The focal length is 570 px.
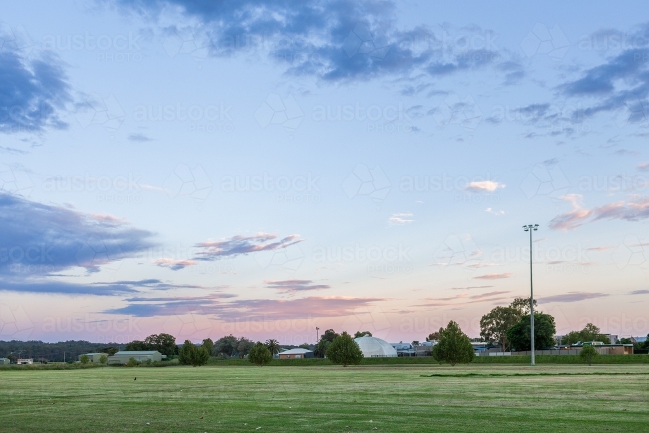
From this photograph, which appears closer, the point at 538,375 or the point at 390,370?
the point at 538,375

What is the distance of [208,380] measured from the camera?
46.5 meters

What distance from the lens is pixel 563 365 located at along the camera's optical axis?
78.6m

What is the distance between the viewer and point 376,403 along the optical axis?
847 inches

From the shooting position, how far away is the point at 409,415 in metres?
17.3

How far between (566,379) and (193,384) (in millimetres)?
25963

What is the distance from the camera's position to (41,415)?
765 inches

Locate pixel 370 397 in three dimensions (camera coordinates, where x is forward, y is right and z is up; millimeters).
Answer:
(24297, 1972, -7694)

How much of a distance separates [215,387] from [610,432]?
26.1 metres

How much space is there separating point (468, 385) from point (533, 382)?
237 inches

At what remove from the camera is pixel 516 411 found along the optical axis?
17953 mm

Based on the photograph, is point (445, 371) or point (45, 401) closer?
point (45, 401)

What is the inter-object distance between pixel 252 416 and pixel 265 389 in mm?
14711

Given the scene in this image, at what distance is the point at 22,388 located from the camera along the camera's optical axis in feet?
127

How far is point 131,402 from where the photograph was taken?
2431 centimetres

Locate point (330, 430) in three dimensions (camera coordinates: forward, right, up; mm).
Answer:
(14539, 157, -5429)

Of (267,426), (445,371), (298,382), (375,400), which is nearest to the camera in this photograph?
(267,426)

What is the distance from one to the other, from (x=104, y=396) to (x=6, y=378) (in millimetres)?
43343

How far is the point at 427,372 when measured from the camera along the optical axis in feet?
188

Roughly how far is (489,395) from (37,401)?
20314mm

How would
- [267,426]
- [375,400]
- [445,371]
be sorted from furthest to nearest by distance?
[445,371]
[375,400]
[267,426]

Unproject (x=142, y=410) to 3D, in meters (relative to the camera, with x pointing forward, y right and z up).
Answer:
(20.62, -6.57, -7.00)

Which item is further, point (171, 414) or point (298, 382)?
point (298, 382)
